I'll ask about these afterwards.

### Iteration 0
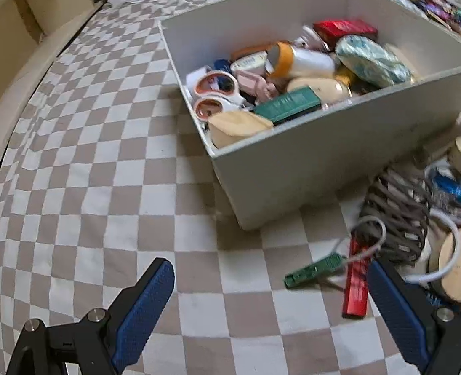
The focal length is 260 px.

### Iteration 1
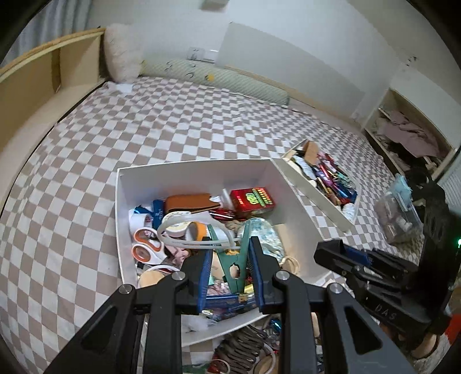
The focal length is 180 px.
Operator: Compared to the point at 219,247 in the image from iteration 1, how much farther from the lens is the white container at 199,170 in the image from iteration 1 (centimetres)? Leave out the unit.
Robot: 20.8
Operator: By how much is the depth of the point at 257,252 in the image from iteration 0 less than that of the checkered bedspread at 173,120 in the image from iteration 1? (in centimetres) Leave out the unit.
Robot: 31.7
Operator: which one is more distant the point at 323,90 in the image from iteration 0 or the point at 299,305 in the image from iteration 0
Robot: point at 323,90 in the image from iteration 0
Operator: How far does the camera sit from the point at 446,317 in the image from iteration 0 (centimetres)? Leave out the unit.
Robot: 5.3
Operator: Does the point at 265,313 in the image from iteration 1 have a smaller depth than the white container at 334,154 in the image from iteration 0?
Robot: yes
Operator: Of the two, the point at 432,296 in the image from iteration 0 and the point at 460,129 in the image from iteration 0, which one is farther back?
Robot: point at 460,129 in the image from iteration 0
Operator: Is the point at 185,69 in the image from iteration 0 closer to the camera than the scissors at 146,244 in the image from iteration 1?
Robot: no
